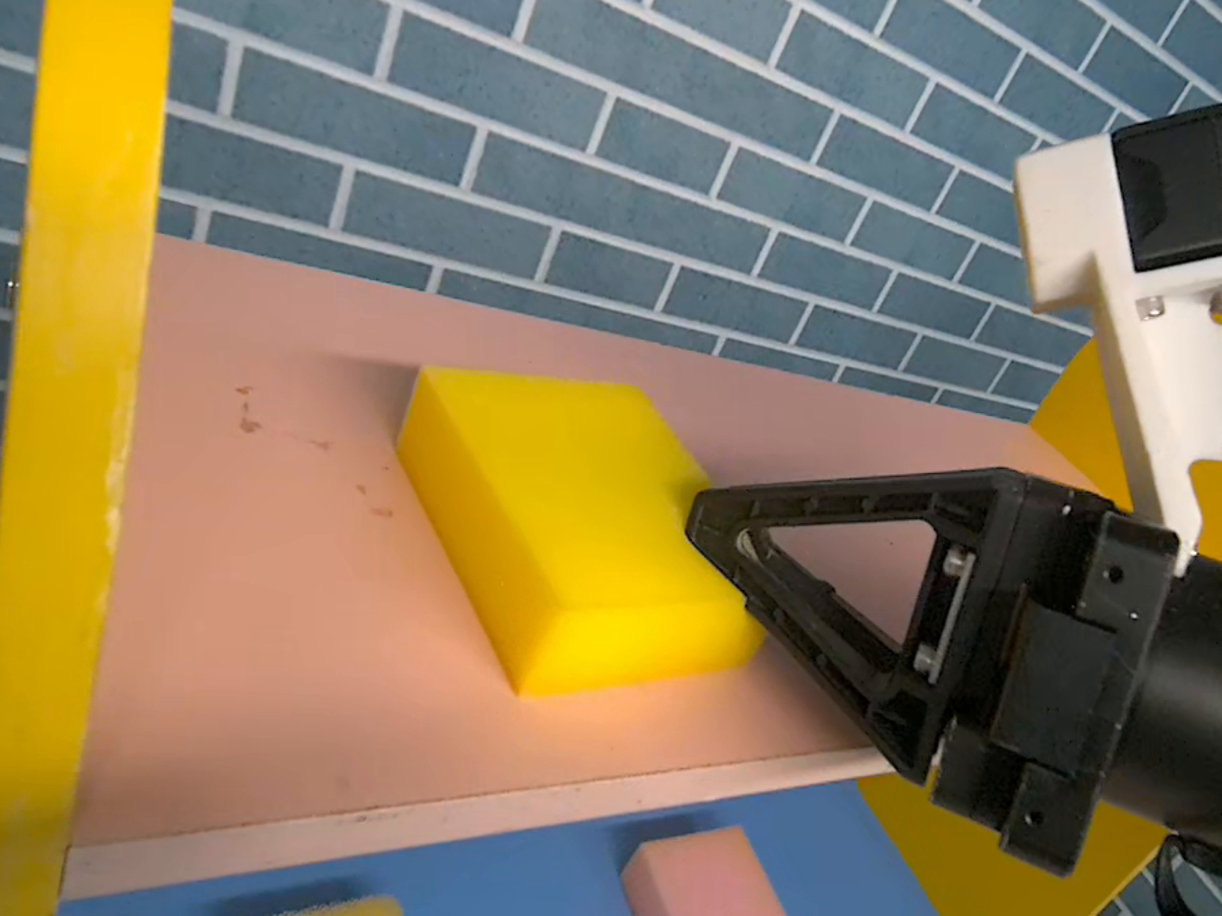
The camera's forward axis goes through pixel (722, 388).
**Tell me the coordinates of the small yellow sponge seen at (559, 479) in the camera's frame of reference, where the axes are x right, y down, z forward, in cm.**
(-3.2, 0.2, 21.9)

